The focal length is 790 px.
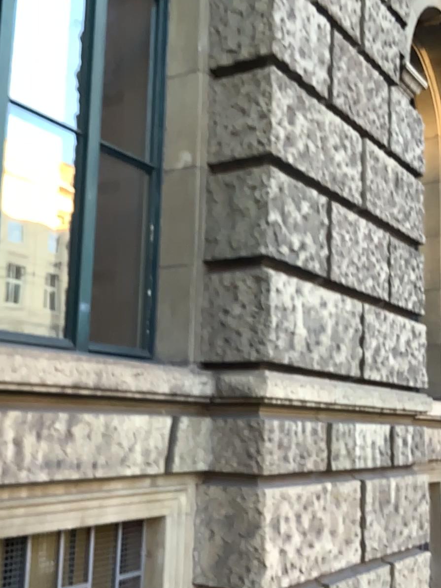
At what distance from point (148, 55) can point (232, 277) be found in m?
1.72

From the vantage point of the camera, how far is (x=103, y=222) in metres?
3.84

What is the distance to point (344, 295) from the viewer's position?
4383 mm

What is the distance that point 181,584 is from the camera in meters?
3.63

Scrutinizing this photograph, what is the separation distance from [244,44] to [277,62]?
0.19 meters

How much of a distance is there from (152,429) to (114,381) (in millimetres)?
336

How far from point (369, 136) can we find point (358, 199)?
0.49m

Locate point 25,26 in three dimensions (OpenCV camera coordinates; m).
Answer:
(-0.83, -1.14, 3.39)

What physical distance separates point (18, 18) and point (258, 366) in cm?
186

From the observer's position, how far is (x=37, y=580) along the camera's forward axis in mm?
3136

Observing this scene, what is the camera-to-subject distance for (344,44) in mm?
4751

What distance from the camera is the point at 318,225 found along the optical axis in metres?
4.20

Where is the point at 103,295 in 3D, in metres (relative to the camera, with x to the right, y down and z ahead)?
(-0.56, 0.01, 3.81)

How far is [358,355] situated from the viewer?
4.47 meters

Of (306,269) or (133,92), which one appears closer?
(306,269)

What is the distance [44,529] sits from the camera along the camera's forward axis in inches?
113

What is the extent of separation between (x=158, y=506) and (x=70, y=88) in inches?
76.0

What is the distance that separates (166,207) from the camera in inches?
157

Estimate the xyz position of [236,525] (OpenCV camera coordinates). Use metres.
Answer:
(0.07, 1.04, 3.58)
